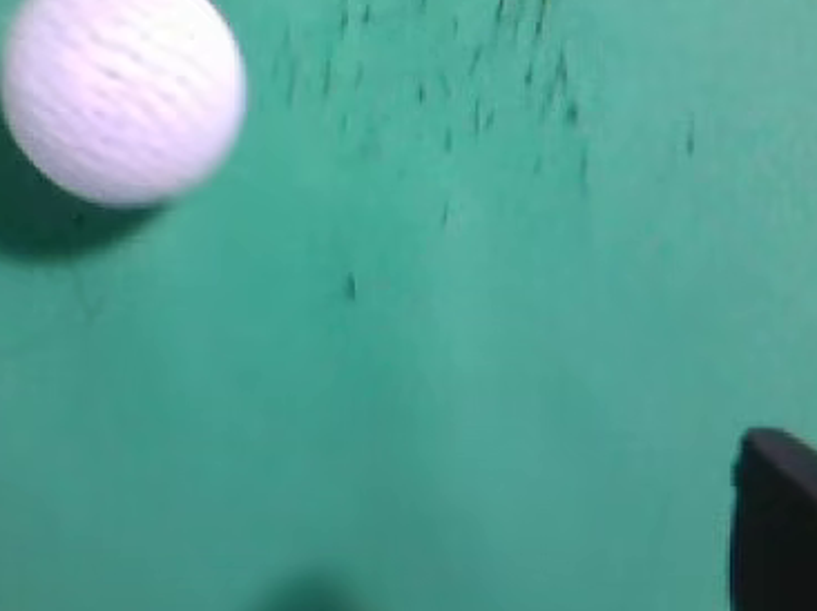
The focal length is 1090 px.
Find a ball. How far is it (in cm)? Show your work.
Position in the image: (123, 68)
Edges: (12, 28), (235, 140)
Span in the image = √((235 − 12)² + (140 − 28)²) = 250 px
True span ≈ 4.0 cm
Depth = focal length × true span / span in the image = 1090 × 4.0 / 250 = 17.4 cm
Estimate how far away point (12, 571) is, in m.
0.213
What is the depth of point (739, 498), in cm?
11.5
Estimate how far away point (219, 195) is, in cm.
21.4
